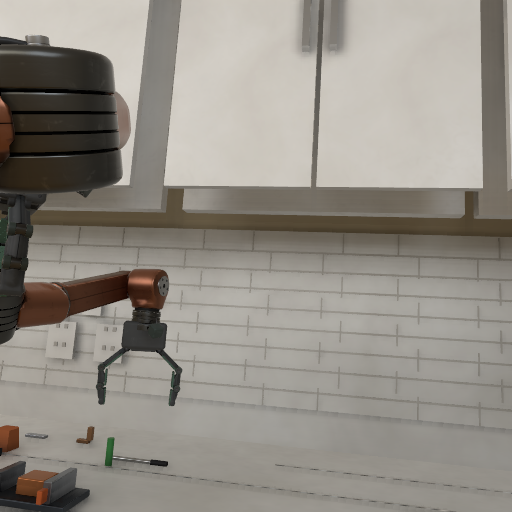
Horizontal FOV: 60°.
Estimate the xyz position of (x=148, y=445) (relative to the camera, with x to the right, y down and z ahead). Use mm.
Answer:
(-292, 515, 1201)

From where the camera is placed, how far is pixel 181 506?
825mm

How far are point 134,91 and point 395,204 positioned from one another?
2.956 ft

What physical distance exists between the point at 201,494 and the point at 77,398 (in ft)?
4.112

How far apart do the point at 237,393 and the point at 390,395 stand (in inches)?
23.83

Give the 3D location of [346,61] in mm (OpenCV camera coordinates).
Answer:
(264, -567, 1289)

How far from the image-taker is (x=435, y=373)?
66.88 inches

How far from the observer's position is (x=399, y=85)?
49.23 inches

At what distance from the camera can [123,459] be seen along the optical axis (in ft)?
3.465

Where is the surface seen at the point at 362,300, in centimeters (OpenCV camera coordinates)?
(43.0, 18.0, 178.7)

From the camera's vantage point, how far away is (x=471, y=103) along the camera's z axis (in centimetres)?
120.8

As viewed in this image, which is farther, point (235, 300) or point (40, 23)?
point (235, 300)

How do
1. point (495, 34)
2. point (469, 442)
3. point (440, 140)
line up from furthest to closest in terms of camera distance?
1. point (469, 442)
2. point (495, 34)
3. point (440, 140)

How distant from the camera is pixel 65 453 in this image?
3.574 feet

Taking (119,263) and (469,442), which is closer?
(469,442)

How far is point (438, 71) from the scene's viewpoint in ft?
4.062

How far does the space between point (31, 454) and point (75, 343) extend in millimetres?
926

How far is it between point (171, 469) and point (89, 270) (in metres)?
1.213

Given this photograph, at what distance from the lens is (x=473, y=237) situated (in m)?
1.754

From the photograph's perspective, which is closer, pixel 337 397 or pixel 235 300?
pixel 337 397

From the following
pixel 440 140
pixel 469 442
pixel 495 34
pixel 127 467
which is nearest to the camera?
pixel 127 467

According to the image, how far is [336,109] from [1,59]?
1.110 metres

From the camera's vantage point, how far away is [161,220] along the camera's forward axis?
6.586ft
